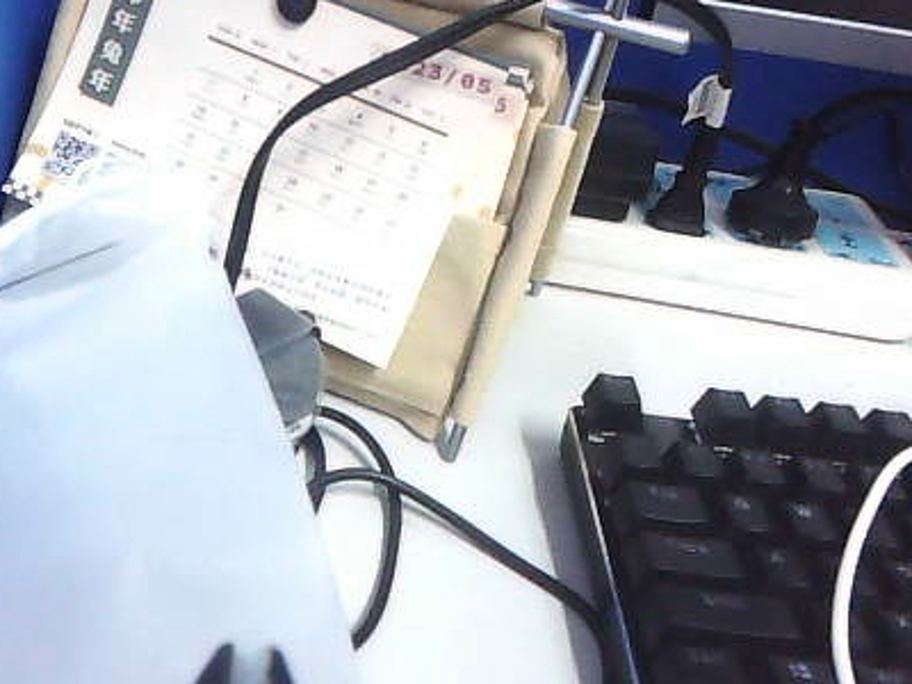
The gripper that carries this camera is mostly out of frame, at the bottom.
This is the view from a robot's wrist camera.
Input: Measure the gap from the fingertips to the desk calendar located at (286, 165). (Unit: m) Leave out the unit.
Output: 0.28
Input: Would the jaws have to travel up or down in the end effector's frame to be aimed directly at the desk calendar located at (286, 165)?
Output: down
